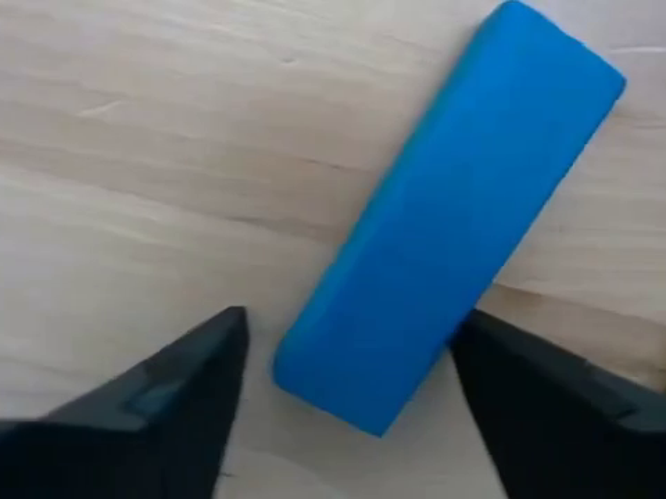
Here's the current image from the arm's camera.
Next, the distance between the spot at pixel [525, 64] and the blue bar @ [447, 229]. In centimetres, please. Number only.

3.4

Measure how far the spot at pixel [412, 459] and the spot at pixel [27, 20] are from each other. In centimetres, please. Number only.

13.2

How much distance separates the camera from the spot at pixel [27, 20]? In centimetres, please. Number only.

8.4

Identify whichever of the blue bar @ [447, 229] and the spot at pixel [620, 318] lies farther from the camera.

spot at pixel [620, 318]

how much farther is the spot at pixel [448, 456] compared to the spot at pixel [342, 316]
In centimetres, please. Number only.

2.3

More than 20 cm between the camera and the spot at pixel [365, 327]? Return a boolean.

False

